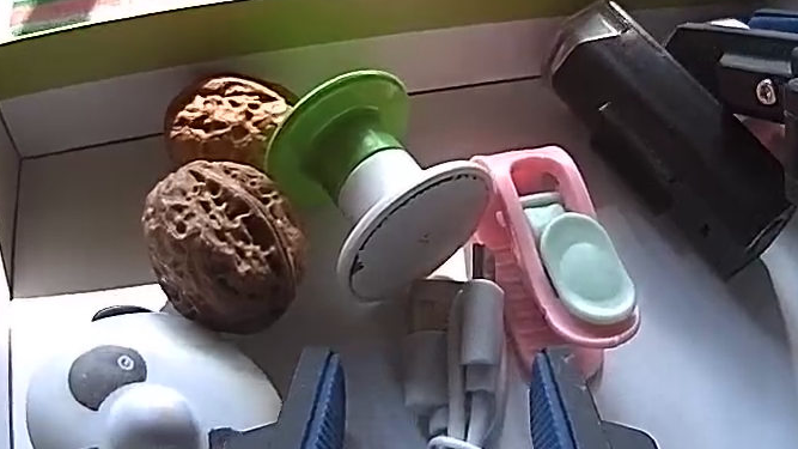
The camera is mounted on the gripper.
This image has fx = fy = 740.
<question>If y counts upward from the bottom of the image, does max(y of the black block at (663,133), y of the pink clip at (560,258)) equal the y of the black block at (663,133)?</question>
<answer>Yes.</answer>
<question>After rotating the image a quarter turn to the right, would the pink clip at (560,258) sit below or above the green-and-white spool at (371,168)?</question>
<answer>Below.</answer>
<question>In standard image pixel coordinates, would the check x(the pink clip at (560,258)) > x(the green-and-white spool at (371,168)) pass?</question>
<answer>Yes.</answer>
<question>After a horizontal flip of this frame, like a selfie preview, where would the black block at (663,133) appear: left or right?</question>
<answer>Left.</answer>
